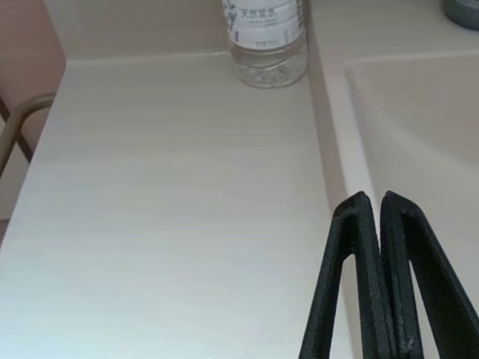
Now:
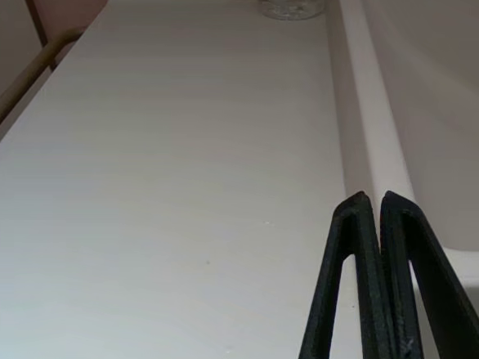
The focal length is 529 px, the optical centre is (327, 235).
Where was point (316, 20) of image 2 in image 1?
[298, 87]
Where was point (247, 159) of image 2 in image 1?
[247, 314]
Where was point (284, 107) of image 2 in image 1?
[278, 229]
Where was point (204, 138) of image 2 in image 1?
[199, 284]
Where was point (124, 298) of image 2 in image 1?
out of view
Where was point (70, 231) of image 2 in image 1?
out of view
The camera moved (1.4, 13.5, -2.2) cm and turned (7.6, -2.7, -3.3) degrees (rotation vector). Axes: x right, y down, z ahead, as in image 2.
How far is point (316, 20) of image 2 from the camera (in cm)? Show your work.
In image 1: (298, 87)
Lens distortion: small
Without the rotation = (298, 87) rotated by (-7.6, 2.7, 3.3) degrees = (330, 160)
Parallax in y = 160 − 20 = 140 px
Pixels from centre = 160 − 235 = -75 px
Depth = (focal length × move down − pixels from centre × move ahead) ÷ parallax = (529 × 13.5 − (-75) × (-2.2)) ÷ 140 = (7141.5 − 165) ÷ 140 = 6976.5 ÷ 140 = 49.8 cm
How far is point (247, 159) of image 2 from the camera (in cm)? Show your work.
In image 1: (247, 314)
Lens distortion: small
Without the rotation = (247, 314) rotated by (-7.6, 2.7, 3.3) degrees = (264, 383)
Parallax in y = 383 − 159 = 224 px
Pixels from centre = 383 − 235 = 148 px
Depth = (focal length × move down − pixels from centre × move ahead) ÷ parallax = (529 × 13.5 − 148 × (-2.2)) ÷ 224 = (7141.5 − (-325.6)) ÷ 224 = 7467.1 ÷ 224 = 33.3 cm
